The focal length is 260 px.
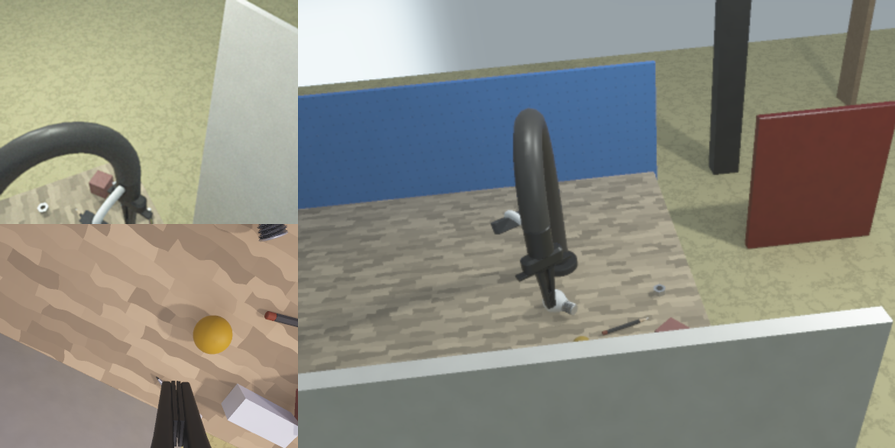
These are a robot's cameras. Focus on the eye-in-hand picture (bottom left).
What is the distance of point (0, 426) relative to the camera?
56.4 cm

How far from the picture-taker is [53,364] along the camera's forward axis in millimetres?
855

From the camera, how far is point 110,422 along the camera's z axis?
75.2cm

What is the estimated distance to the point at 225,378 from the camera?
0.32 meters

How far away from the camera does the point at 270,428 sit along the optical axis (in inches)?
12.00

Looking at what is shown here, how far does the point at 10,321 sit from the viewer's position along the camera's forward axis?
1.000ft

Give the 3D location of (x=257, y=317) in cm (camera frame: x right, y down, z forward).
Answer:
(12.6, -2.0, 29.4)

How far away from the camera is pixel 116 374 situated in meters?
0.33

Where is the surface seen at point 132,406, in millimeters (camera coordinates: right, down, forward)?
(-56, 250, 875)

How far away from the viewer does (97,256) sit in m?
0.28

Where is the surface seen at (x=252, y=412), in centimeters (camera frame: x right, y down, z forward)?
(12.6, 9.3, 29.7)

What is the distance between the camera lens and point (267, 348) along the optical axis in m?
0.31
